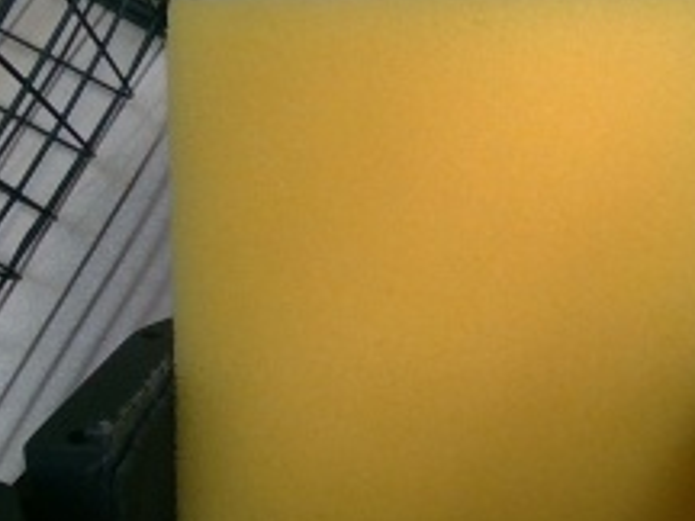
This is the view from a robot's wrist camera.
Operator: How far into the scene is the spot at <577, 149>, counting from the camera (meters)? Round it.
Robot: 0.08 m.
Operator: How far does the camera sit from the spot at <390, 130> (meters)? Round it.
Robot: 0.08 m.
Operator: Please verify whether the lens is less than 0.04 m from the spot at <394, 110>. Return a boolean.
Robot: False
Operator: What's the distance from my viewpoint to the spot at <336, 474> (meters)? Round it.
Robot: 0.08 m.
